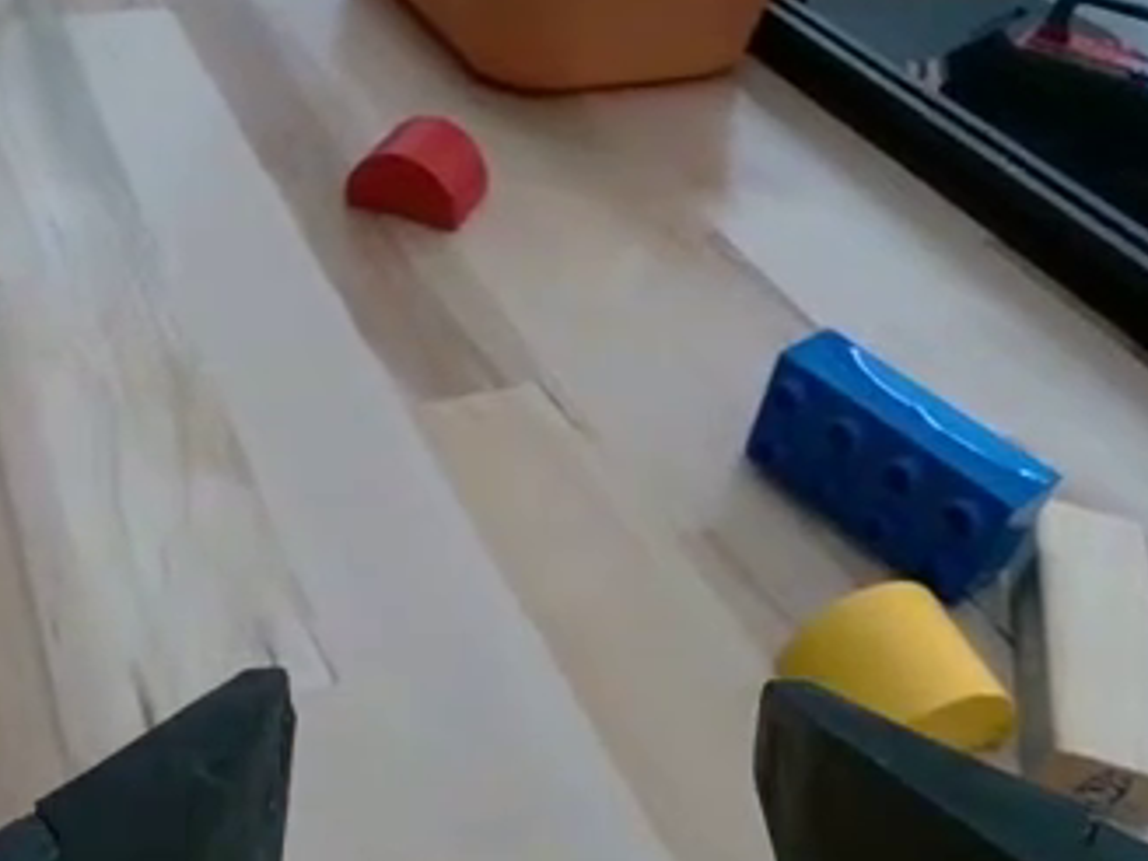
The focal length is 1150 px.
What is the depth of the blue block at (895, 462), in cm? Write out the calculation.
True size ≈ 3.6 cm
Edge pixels: (851, 533), (937, 397)
Size in the image = √((937 - 851)² + (533 - 397)²) = 161 px
Depth = focal length × true size / size in the image = 1150 × 3.6 / 161 = 25.7 cm
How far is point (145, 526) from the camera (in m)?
0.25
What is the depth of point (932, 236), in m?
0.38
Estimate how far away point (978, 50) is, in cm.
178.3
